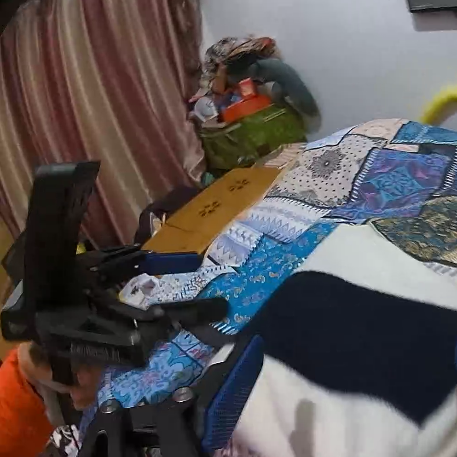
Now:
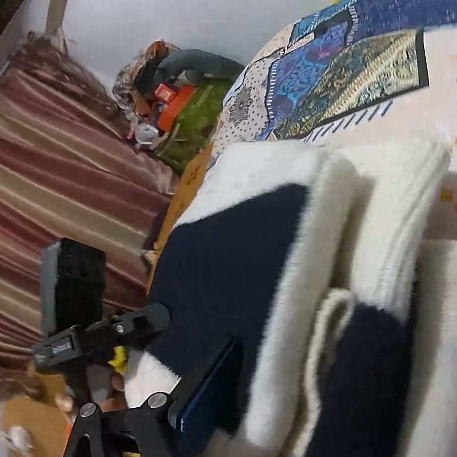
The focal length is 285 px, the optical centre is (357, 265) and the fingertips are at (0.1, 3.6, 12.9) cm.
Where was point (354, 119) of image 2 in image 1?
out of view
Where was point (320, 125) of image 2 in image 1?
[439, 262]
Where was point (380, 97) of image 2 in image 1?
out of view
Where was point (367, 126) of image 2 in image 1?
out of view
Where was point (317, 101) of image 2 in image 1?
[433, 235]
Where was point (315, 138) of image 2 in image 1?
[437, 271]
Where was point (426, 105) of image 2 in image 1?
out of view
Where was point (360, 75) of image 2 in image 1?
out of view
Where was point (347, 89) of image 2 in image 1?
out of view
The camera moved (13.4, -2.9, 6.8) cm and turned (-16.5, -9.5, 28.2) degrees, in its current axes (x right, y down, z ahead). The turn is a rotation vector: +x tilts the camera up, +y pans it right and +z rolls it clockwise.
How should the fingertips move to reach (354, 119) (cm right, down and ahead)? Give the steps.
Match in image 1: out of view, so can't triangulate
Depth ≈ 17.9 cm
Right of the camera ≈ -0.2 cm
Down from the camera ≈ -10.1 cm
From the fingertips = (right, down, depth) - fingertips = (-0.2, -10.1, 17.9) - (0.1, 3.6, 12.9) = (-0.3, -13.7, 5.0) cm
Between the fingers? no
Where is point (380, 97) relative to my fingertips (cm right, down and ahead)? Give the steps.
Match in image 1: out of view, so can't triangulate
Depth ≈ 17.2 cm
Right of the camera ≈ 1.6 cm
Down from the camera ≈ -11.6 cm
From the fingertips = (right, down, depth) - fingertips = (1.6, -11.6, 17.2) - (0.1, 3.6, 12.9) = (1.5, -15.2, 4.3) cm
Between the fingers? no
